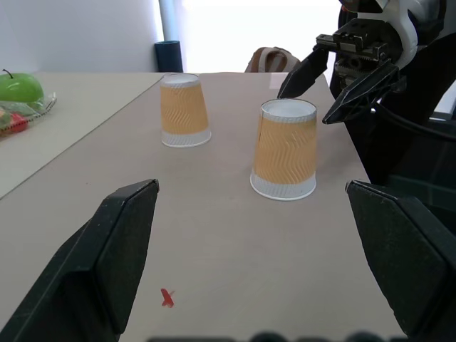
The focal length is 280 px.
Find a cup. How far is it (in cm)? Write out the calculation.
Pixel: (282, 176)
Edge pixels: (283, 99), (283, 200)
Span in the image = 200 - 99 = 101 px
Actual span ~ 10.0 cm
Depth = focal length * actual span / span in the image = 280 * 10.0 / 101 = 27.7 cm
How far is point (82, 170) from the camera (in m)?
0.342
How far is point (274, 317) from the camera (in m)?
0.180
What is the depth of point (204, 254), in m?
0.226
